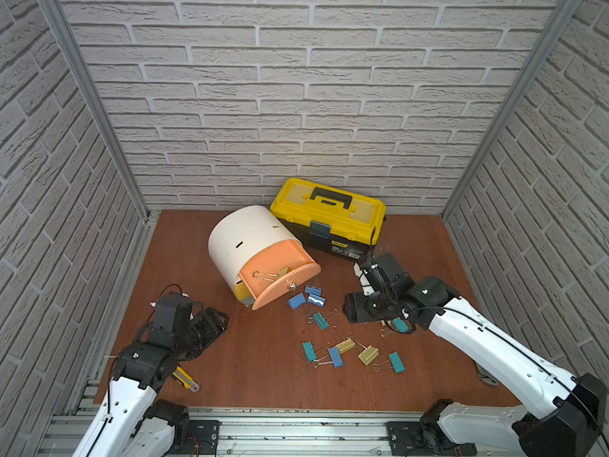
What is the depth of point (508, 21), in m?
0.772
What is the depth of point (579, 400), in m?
0.401
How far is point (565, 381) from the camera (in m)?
0.418
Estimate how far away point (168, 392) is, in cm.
82.7
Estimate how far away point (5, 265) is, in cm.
62.9
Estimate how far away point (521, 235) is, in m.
0.880
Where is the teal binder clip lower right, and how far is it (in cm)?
(393, 361), 87.0 cm
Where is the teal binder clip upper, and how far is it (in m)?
(320, 320), 0.942 m
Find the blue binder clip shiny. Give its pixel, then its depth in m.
(317, 300), 0.980 m
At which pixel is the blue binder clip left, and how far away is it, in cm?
(299, 299), 98.2 cm
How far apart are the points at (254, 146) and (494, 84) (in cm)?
71.7
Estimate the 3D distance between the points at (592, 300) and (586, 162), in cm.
30.2
